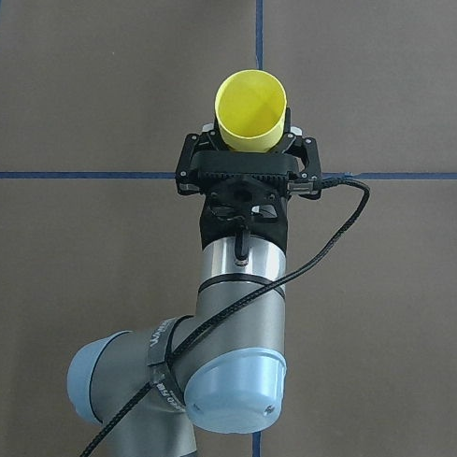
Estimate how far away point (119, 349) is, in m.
0.553
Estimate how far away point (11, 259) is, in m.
0.852
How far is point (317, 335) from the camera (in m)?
0.819
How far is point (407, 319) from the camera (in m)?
0.828
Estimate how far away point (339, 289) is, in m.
0.842
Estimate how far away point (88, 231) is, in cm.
86.6
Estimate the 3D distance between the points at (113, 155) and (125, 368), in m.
0.442
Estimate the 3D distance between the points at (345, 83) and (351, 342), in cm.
38.1
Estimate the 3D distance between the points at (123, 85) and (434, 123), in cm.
44.9
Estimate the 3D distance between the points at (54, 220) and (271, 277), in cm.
44.2
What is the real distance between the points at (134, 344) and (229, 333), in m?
0.095
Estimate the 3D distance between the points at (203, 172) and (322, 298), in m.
0.360
